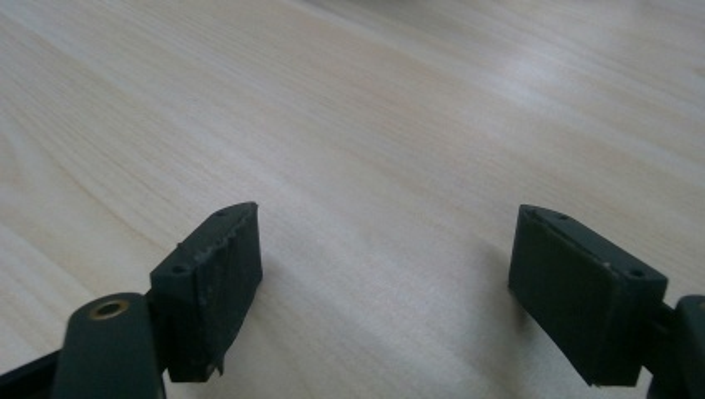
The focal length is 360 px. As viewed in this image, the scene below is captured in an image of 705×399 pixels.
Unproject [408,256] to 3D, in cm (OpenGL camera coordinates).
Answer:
(1.7, -1.7, -10.7)

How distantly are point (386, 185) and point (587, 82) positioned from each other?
0.098m

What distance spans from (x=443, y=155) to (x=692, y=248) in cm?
8.0

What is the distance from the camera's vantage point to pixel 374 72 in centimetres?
14.6

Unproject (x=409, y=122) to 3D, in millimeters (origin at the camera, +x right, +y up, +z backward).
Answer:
(21, 28, -133)

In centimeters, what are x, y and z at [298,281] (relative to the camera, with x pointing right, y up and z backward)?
(-1.5, -2.4, -10.3)

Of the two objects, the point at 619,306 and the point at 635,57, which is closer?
the point at 619,306

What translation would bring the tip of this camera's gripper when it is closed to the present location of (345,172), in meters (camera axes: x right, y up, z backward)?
(-0.011, 0.016, -0.009)

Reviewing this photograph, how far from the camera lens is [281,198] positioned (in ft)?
0.381

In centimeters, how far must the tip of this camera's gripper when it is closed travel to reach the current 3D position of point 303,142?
4.0

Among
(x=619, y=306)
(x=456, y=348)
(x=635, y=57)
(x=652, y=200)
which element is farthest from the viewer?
(x=635, y=57)

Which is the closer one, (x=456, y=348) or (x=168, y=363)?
(x=168, y=363)

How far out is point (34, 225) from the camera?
110 millimetres

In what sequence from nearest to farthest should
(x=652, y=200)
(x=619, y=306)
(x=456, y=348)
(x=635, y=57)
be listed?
1. (x=619, y=306)
2. (x=456, y=348)
3. (x=652, y=200)
4. (x=635, y=57)

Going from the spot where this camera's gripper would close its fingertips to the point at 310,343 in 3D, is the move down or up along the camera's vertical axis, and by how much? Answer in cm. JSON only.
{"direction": "down", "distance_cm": 3.1}

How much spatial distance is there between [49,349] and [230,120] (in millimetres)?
85

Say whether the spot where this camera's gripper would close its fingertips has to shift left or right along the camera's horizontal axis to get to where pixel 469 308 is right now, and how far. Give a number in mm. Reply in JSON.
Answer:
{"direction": "right", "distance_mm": 24}

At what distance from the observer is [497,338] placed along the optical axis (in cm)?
9.7

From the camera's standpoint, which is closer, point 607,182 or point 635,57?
point 607,182

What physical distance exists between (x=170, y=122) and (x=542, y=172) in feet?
0.437

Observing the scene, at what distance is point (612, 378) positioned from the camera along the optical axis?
6.3cm

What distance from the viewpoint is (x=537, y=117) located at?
136mm

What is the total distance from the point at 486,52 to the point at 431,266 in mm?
101

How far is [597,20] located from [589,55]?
0.027m

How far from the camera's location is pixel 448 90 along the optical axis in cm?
14.2

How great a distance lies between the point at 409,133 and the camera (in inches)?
5.13

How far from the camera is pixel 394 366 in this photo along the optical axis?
0.304ft
